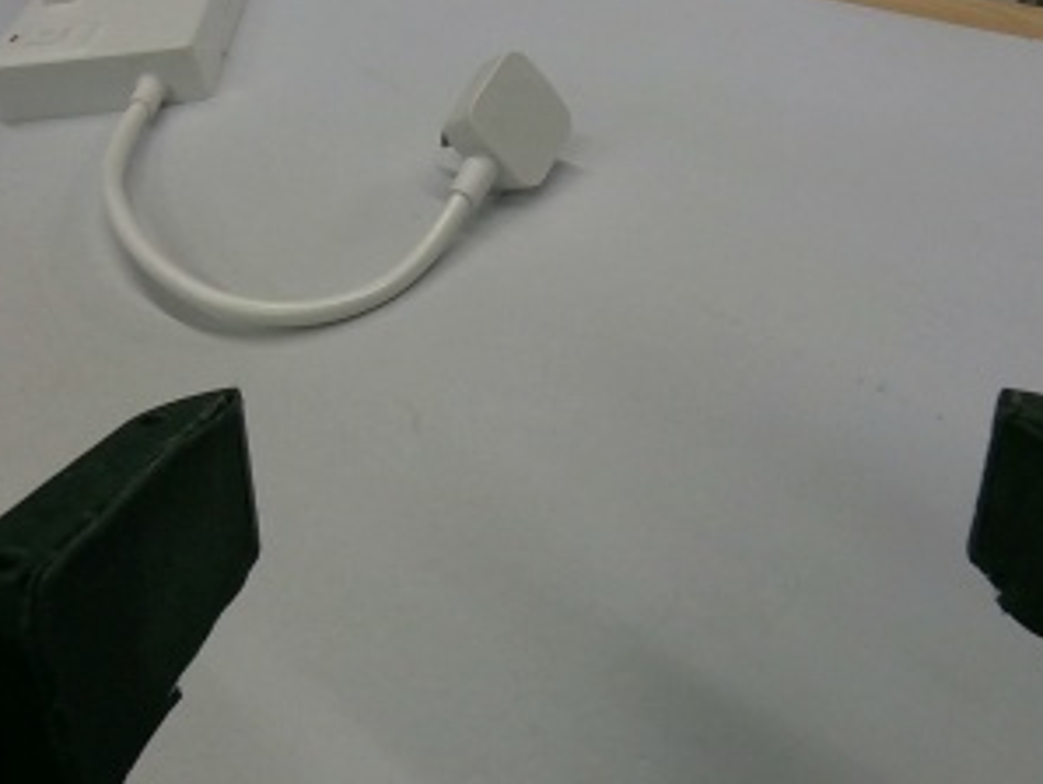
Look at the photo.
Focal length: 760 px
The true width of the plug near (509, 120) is 3.6 cm.
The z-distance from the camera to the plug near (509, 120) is 24.5 cm.
